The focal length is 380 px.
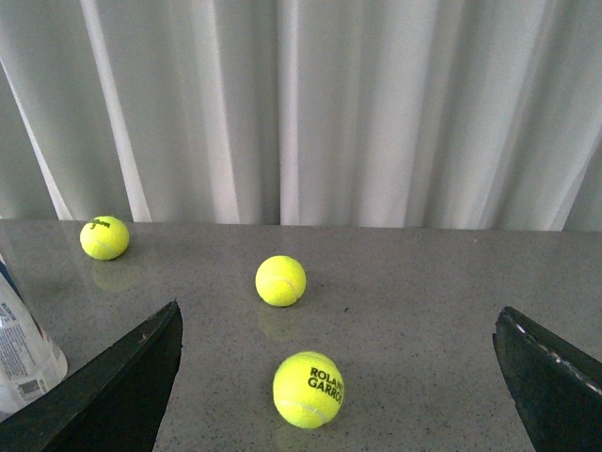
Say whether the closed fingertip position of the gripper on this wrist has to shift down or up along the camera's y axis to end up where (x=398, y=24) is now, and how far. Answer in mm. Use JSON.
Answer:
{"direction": "up", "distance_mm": 321}

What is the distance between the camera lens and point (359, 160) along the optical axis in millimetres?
678

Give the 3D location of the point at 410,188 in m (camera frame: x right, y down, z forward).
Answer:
(0.201, -0.077, 0.689)

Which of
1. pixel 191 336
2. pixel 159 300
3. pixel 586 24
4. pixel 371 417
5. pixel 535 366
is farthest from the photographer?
pixel 586 24

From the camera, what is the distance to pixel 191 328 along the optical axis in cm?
47.3

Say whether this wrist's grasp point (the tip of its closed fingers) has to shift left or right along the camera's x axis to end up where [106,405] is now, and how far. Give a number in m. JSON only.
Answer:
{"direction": "left", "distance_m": 0.044}

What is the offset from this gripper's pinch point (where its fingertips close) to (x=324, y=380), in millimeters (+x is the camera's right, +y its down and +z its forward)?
(12, 112, 234)

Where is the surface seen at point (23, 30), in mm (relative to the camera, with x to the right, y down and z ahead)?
(-406, -293, 544)

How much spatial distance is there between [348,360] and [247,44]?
0.465m

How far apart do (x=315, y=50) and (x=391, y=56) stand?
116mm

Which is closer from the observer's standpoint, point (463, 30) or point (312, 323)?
point (312, 323)

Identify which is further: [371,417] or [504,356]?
[371,417]

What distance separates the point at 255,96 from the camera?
60.6 centimetres

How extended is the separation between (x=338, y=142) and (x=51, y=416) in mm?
632

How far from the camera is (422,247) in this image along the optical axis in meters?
0.649

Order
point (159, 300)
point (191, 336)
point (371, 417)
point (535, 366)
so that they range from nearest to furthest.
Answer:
point (535, 366), point (371, 417), point (191, 336), point (159, 300)

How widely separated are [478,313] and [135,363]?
518mm

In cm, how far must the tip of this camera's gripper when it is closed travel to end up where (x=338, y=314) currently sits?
41.2

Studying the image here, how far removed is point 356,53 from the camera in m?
0.582

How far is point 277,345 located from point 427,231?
0.387m

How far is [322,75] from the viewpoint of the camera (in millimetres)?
581

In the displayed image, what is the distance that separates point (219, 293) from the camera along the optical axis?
53.4cm

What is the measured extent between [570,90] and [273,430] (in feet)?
2.214

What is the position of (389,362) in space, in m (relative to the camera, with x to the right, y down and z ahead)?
(0.102, 0.152, 0.432)

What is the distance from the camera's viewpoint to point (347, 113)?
0.634m

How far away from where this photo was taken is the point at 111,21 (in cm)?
51.9

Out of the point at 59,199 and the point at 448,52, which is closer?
the point at 448,52
